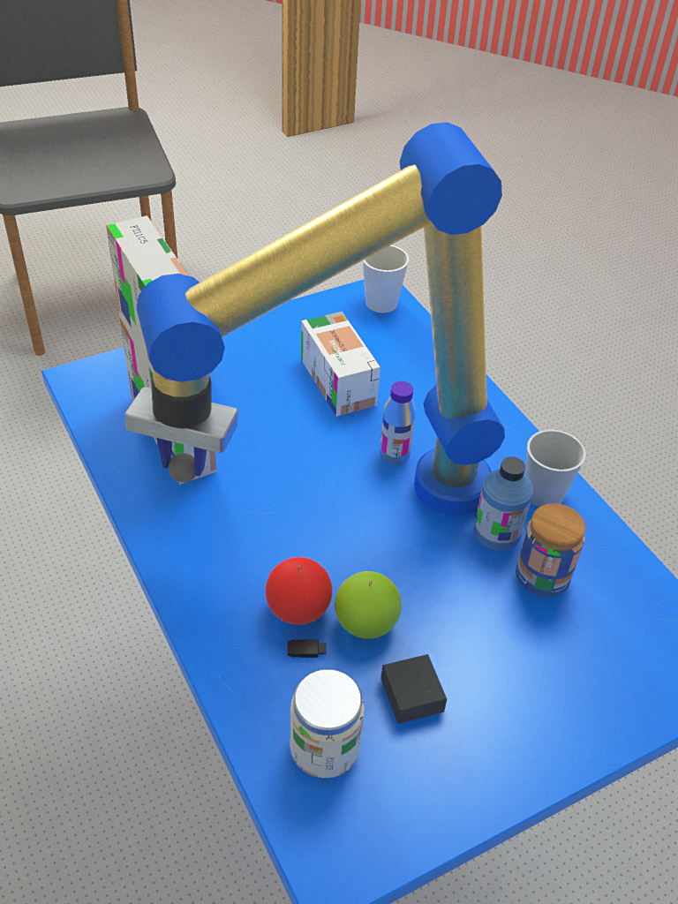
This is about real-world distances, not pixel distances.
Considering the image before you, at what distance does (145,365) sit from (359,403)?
1.070ft

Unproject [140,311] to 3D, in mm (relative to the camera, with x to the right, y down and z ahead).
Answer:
(-209, -149, 1046)

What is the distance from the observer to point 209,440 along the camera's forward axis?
110.5 cm

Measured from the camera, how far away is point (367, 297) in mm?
1625

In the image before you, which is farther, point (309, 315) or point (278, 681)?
point (309, 315)

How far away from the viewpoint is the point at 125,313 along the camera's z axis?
1.31m

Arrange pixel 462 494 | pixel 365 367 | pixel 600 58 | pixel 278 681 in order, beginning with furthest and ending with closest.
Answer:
pixel 600 58
pixel 365 367
pixel 462 494
pixel 278 681

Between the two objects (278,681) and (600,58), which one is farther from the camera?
(600,58)

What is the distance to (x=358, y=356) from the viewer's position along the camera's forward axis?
1435mm

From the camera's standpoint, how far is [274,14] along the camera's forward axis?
4280 mm

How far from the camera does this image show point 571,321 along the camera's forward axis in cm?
285.1

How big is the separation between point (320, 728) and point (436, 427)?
0.43 m

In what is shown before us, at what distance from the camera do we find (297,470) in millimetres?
1375

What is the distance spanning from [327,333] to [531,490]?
0.41 m

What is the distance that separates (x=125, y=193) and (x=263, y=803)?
68.69 inches

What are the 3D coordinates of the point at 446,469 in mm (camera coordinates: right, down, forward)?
(141, 23, 1300)

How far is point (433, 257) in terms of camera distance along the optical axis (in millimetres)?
1054
